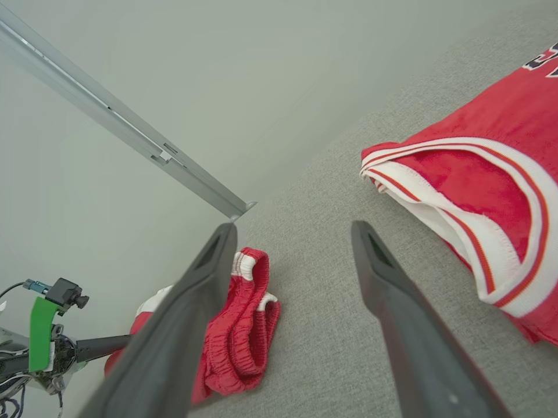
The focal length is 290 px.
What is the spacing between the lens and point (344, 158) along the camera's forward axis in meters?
0.356

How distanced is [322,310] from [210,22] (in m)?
0.581

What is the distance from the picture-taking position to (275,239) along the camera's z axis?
0.345 metres

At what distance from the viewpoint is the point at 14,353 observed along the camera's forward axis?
1.085 ft

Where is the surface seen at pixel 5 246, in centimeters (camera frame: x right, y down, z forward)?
(-82.1, 11.3, 84.2)

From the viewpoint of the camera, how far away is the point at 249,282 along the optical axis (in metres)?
0.259

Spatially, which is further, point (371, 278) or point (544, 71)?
point (544, 71)

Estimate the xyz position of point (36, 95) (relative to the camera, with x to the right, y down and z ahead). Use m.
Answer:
(-0.530, -0.249, 0.613)

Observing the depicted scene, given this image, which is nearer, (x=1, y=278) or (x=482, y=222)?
(x=482, y=222)

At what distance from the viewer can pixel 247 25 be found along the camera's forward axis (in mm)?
564

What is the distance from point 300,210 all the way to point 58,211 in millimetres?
770

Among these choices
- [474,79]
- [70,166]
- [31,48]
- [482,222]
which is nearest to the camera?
[482,222]

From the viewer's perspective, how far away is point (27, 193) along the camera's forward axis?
0.747 meters

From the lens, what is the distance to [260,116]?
67.1 cm

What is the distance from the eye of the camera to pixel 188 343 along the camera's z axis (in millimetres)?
70

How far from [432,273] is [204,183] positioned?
660 millimetres

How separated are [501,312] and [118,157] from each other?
0.785m

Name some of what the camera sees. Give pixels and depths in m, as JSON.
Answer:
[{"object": "metal rail", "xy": [103, 110], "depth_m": 0.643}]
